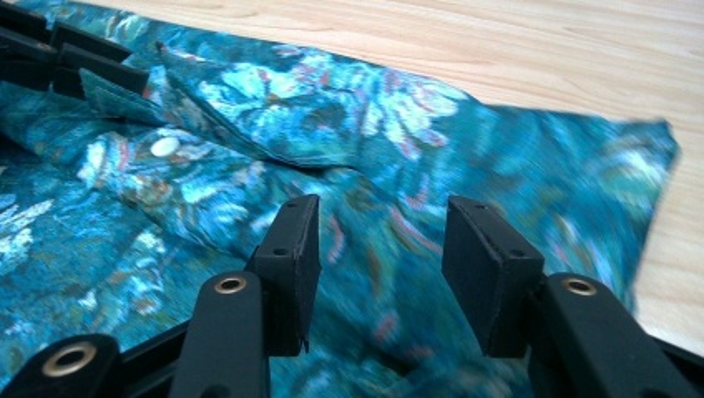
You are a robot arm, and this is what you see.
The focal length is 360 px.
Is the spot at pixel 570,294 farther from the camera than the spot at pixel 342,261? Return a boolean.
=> False
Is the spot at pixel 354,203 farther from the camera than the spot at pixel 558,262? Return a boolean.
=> True
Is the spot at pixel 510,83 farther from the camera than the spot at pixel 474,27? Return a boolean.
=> False
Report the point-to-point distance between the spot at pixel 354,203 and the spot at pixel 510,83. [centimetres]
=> 13.9 cm.
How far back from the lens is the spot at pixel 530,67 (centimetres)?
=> 22.6 cm.
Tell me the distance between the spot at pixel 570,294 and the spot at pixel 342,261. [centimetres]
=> 8.2 cm.
